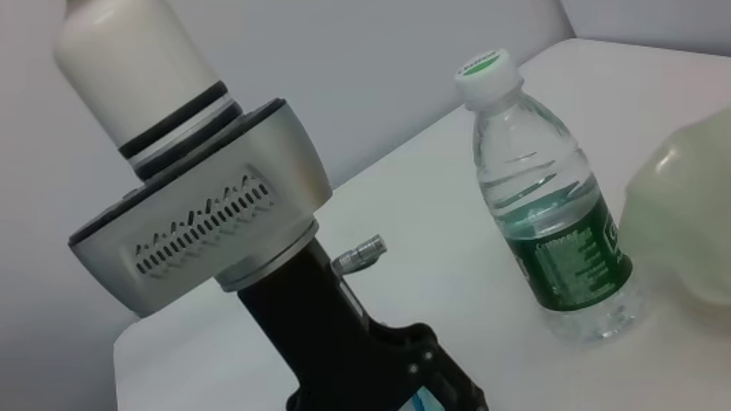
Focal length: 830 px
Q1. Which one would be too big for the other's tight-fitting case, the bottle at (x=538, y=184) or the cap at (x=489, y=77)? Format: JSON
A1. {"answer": "the bottle"}

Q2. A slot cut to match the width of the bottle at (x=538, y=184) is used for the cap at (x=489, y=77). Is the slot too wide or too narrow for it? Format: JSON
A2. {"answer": "too wide"}

